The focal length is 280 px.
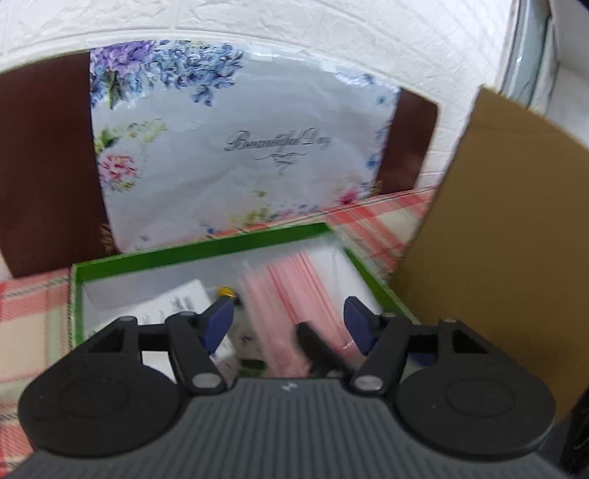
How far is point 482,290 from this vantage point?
18.1cm

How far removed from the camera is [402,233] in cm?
46.8

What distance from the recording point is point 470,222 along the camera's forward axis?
0.622 feet

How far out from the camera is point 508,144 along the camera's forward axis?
0.477 ft

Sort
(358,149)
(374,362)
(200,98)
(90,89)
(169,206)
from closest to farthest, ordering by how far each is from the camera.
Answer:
(374,362), (90,89), (200,98), (169,206), (358,149)

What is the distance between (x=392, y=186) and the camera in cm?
60.2

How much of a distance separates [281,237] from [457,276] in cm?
18.9

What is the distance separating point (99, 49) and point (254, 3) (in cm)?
18.4

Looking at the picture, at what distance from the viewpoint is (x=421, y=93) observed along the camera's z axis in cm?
50.3

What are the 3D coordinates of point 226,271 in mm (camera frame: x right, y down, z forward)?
(-65, 36, 293)

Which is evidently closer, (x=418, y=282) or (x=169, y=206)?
(x=418, y=282)

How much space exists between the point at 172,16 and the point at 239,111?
5.72 inches

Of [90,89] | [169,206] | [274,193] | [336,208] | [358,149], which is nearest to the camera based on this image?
[90,89]

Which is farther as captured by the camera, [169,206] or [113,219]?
[169,206]

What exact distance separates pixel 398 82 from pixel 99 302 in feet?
1.945

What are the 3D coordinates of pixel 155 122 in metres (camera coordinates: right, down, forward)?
(-0.138, -0.121, 0.249)

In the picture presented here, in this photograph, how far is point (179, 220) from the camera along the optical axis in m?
0.343

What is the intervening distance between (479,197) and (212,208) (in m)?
0.315

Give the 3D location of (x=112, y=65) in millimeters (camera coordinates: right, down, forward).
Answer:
(-169, -166, 187)

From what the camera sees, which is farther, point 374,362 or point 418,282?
point 418,282

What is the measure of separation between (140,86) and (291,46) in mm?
200

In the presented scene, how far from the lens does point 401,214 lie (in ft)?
1.747

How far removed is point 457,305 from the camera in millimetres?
206
